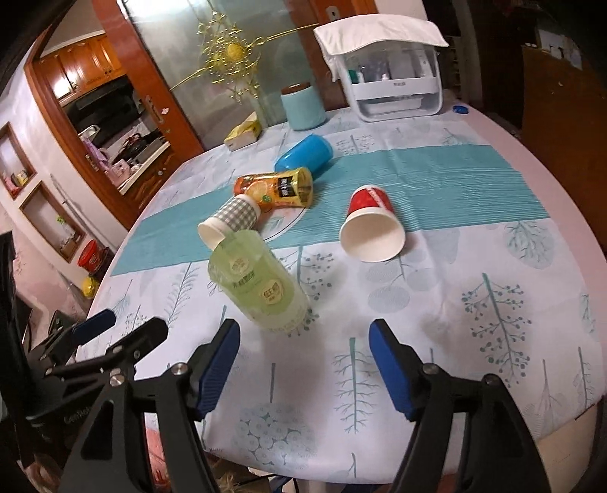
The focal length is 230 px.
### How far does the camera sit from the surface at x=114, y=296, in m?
0.420

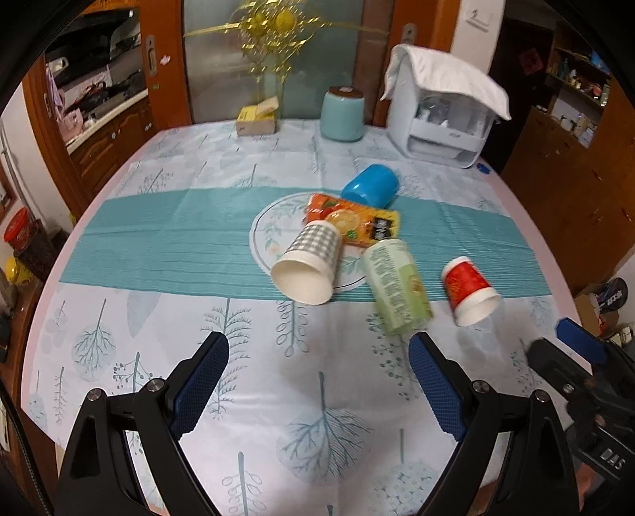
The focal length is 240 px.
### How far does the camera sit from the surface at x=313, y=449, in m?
0.196

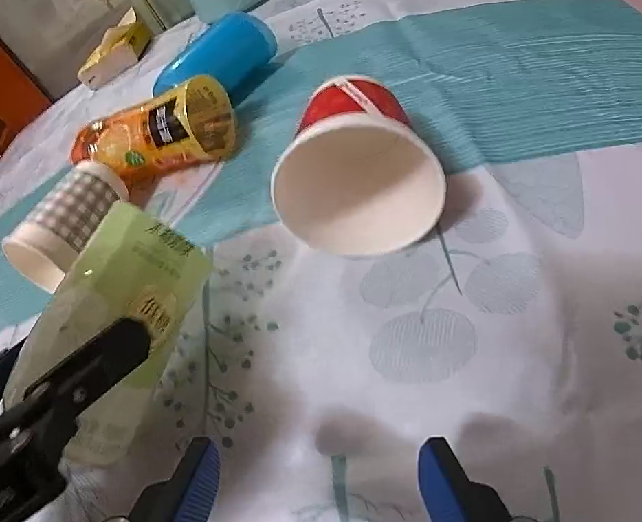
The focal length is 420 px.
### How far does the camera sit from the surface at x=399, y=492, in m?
0.133

